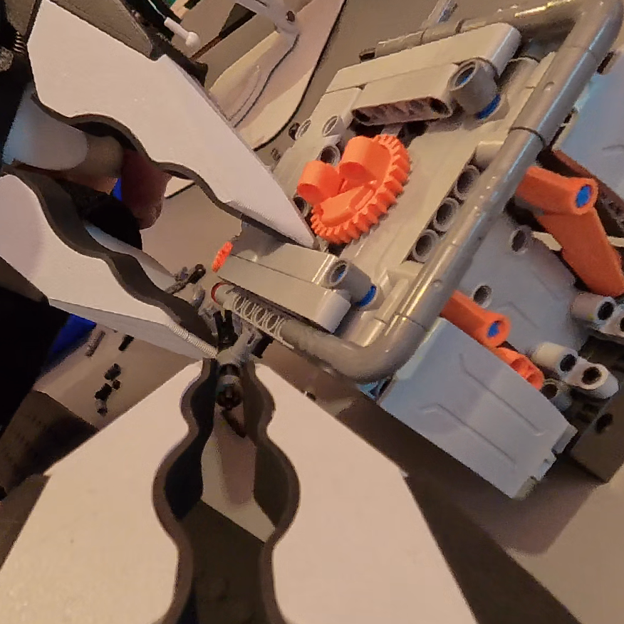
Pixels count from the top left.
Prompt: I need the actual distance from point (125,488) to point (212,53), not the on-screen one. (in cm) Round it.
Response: 82

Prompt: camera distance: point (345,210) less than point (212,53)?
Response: Yes.

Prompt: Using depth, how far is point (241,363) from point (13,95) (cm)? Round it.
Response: 12

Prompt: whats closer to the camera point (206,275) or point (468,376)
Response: point (468,376)

